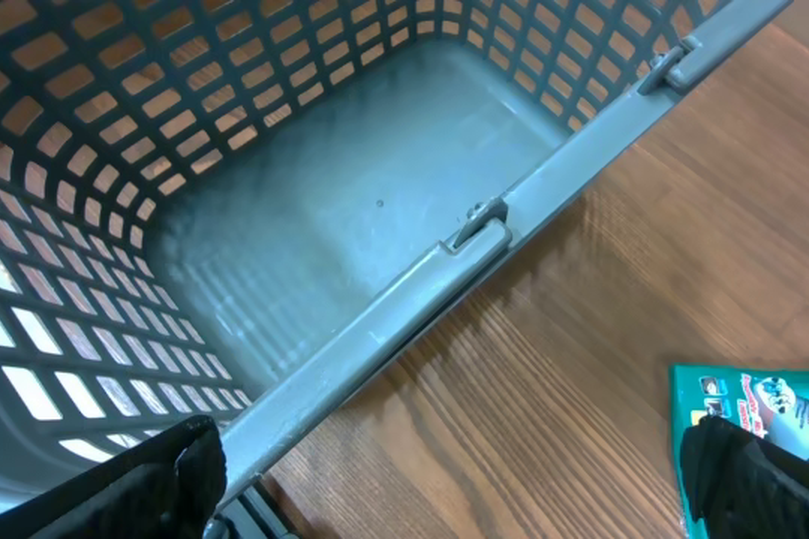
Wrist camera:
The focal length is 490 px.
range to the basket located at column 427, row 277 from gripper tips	0.078 m
